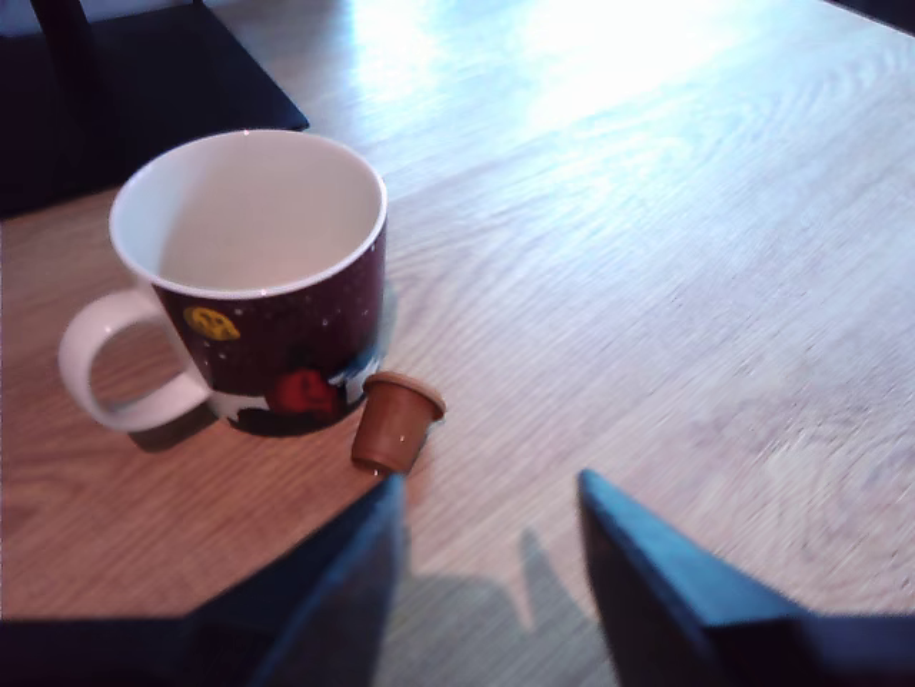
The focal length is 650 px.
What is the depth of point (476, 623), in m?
0.193
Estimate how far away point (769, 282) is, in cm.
29.9
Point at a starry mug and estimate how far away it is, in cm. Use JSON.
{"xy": [249, 232], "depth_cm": 24.2}
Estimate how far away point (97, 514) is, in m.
0.212
